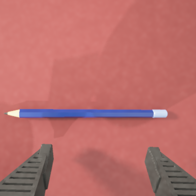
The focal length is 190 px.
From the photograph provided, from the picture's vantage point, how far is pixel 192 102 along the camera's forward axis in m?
0.182

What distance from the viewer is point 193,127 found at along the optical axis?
0.187m

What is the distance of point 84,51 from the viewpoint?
0.492 ft

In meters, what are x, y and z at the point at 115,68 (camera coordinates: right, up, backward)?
(0.014, 0.025, -0.158)

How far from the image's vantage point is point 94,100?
15.9 centimetres

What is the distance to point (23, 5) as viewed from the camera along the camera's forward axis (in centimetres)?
13.3

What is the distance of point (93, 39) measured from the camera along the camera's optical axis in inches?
5.90

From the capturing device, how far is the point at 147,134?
0.177 metres

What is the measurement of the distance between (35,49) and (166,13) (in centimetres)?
11.0

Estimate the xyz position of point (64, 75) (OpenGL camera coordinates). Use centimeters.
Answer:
(-2.7, 1.8, -14.9)

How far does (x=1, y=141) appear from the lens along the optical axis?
0.483ft

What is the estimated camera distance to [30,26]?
137 mm

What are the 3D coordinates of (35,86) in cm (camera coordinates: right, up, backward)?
(-4.8, 0.9, -14.6)

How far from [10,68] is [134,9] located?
0.349ft
